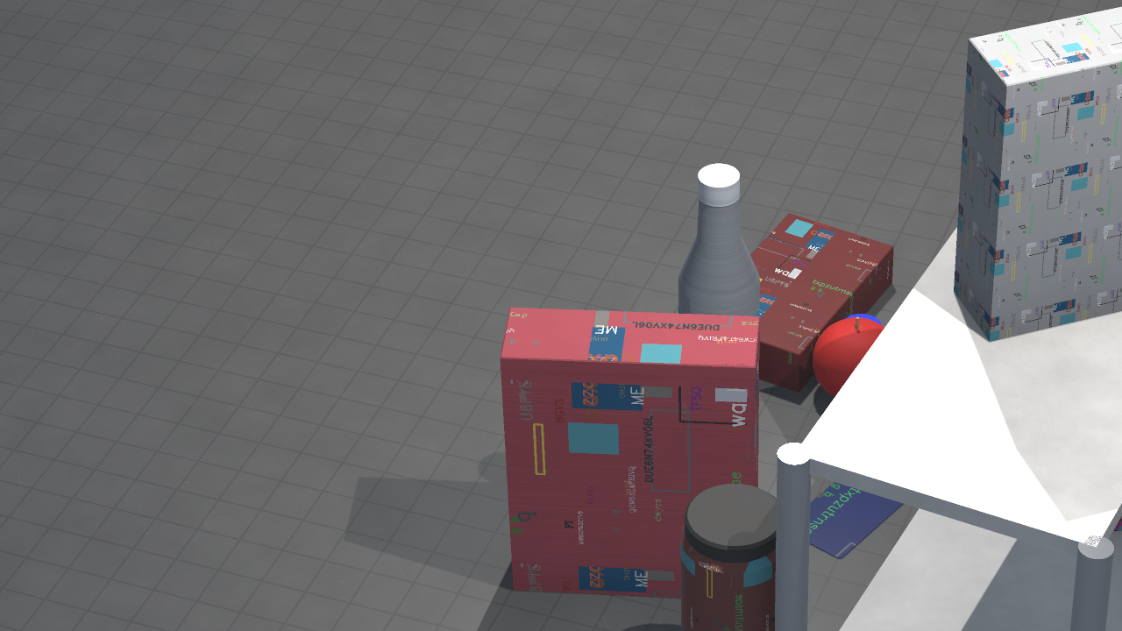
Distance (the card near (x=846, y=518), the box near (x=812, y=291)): 0.2 m
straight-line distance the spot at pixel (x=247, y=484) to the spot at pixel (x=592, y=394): 0.3 m
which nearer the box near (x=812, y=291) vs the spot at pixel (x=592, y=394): The spot at pixel (x=592, y=394)
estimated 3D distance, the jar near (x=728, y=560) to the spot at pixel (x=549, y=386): 0.2 m
